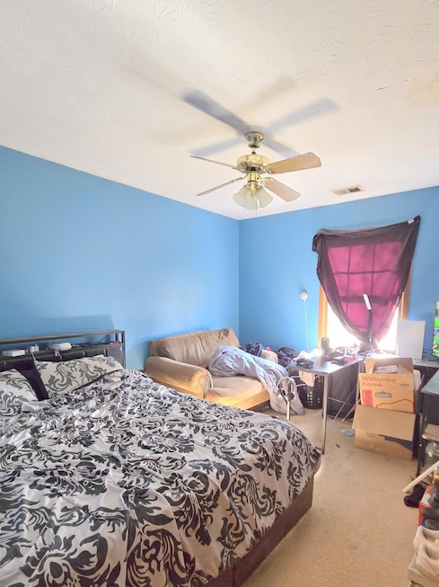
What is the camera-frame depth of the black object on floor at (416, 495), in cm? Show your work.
Edges: (419, 483), (409, 507)
Physical span across the view ≈ 18.5 cm
Span in the image = sqrt((419 - 409)^2 + (507 - 483)^2) = 26 px
Focal length ≈ 310 px
Depth = focal length * physical span / span in the image = 310 * 18.5 / 26 = 220.6 cm
